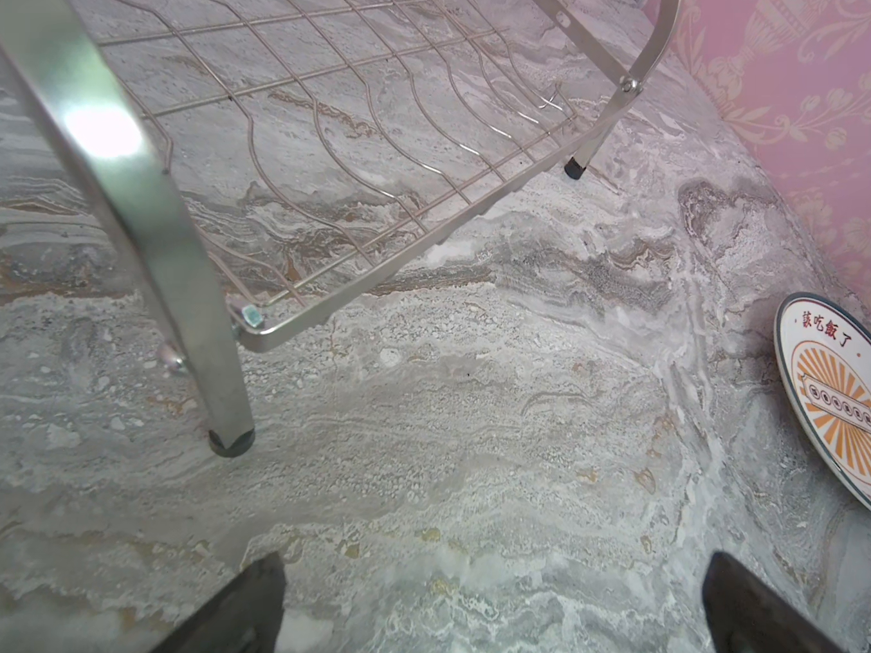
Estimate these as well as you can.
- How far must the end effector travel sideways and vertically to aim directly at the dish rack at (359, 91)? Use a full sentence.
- The planar move that aligns the end effector with the dish rack at (359, 91) is 9.4 cm to the left and 9.1 cm up.
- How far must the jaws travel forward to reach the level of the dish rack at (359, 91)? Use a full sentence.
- Moving straight along its axis, the tool tip reaches the level of the dish rack at (359, 91) after 27.9 cm.
